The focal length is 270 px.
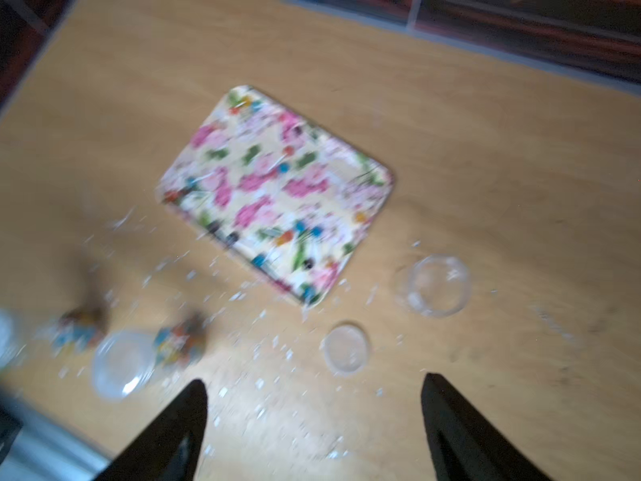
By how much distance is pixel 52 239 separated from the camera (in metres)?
0.40

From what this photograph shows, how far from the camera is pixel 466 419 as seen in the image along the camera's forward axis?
7.7cm

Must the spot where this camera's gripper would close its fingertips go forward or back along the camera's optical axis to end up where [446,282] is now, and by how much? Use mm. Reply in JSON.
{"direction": "forward", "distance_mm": 160}

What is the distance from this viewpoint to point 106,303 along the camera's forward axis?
0.38m

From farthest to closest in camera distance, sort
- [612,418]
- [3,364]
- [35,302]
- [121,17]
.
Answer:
[121,17] → [35,302] → [612,418] → [3,364]

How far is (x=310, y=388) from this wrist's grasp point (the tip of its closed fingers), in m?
0.28

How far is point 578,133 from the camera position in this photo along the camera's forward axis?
39.6 cm

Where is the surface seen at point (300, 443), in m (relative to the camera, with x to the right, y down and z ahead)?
(-0.025, 0.231, 0.329)

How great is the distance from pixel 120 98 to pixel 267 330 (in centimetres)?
45.1

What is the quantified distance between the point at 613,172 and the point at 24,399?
33.73 inches

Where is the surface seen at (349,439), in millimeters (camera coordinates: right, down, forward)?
(35, 224, 328)

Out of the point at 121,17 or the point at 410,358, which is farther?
the point at 121,17

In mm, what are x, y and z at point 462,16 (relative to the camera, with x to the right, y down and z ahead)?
(217, -321, 420)

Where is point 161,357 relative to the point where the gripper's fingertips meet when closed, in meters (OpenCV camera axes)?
(-0.175, 0.072, 0.197)

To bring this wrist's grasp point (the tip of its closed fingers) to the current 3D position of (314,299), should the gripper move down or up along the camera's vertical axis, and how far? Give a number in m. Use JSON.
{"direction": "down", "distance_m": 0.023}

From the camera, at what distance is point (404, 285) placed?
36.2cm

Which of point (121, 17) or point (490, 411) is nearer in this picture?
point (490, 411)

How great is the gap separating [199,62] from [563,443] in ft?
2.35

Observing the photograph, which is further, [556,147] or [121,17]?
[121,17]

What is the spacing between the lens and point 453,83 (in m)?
0.42

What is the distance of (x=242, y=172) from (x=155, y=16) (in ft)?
1.18

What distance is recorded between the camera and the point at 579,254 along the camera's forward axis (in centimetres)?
36.0

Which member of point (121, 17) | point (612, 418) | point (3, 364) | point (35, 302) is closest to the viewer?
point (3, 364)

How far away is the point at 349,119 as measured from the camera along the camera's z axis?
0.42 metres

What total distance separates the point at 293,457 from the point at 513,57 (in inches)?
24.42

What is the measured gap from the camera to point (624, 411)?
1.054 feet

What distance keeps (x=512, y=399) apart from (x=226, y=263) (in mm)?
393
